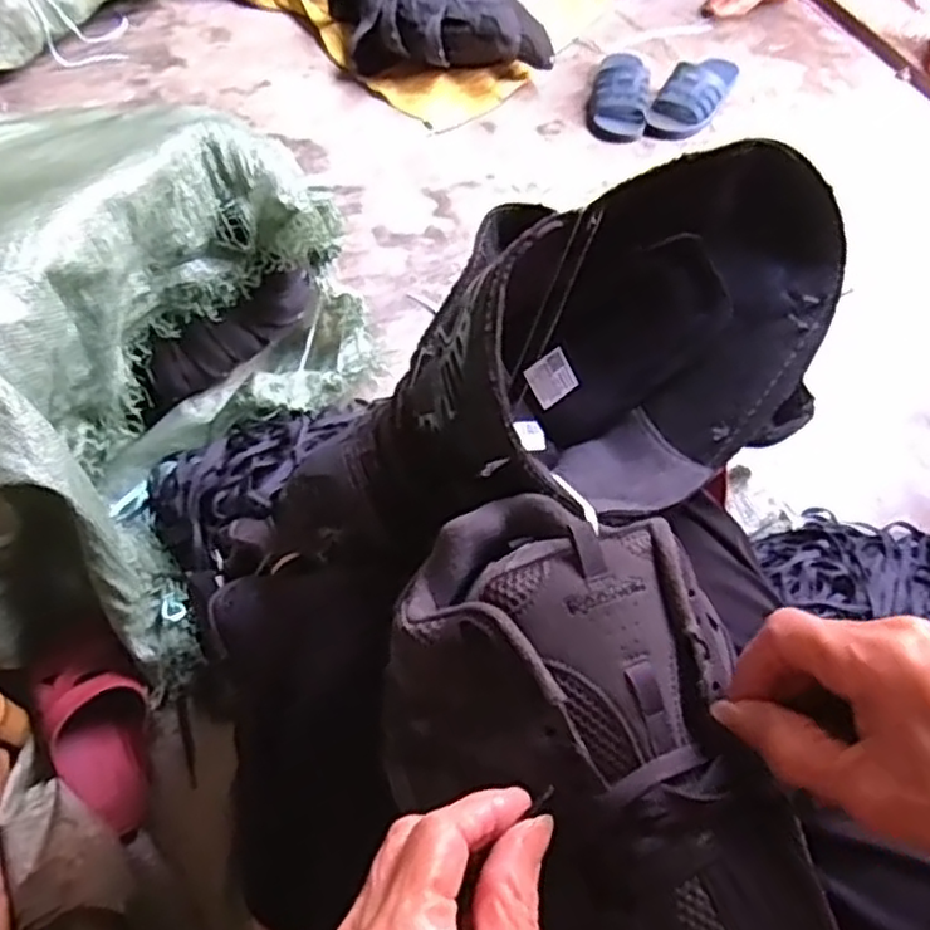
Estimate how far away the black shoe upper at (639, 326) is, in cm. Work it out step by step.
Edges: (391, 401), (844, 277)
Real size ≈ 24.5 cm
Size in pixels = √((844 - 391)² + (401 - 277)²) = 470 px
Focal length ≈ 820 px
Distance from the camera = focal length × real size / size in pixels = 820 × 24.5 / 470 = 42.7 cm
